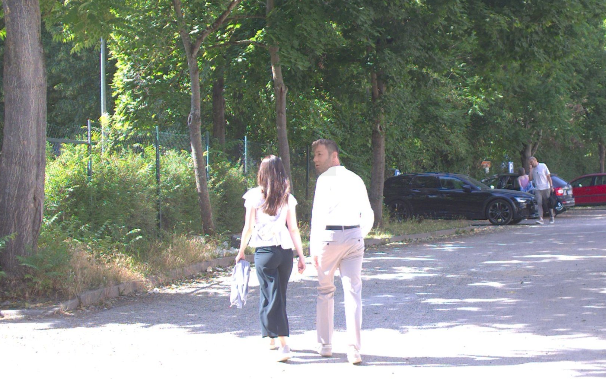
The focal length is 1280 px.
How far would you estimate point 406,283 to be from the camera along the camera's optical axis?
16695 mm

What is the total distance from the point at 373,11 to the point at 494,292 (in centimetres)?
947

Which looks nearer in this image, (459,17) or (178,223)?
(178,223)

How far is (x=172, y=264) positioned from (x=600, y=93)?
45.7m

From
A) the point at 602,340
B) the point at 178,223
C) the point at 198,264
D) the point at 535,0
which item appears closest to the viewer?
the point at 602,340

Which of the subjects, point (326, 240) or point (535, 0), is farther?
point (535, 0)

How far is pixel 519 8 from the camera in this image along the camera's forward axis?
26796 millimetres

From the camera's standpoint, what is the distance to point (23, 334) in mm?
12384

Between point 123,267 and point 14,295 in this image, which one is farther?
point 123,267

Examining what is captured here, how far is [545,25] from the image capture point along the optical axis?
89.0 feet

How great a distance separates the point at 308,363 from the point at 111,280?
522 centimetres

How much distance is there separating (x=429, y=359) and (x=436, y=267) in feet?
28.0

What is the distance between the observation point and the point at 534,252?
21644 millimetres

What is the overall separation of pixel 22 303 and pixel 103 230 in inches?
140

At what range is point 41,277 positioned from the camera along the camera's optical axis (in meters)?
14.0

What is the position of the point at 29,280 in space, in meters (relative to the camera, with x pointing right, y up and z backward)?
(-3.00, -0.99, -14.06)

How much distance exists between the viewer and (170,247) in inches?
703

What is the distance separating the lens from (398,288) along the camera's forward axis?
16.2m

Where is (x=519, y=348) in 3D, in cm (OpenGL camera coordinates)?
(185, -135, -1088)

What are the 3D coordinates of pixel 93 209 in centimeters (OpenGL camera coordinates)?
(-279, -26, -1704)

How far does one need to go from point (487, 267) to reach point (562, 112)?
27152 mm

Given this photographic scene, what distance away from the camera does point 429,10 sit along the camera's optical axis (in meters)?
28.5

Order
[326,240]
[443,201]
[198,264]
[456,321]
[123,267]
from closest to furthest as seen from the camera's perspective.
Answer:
1. [326,240]
2. [456,321]
3. [123,267]
4. [198,264]
5. [443,201]
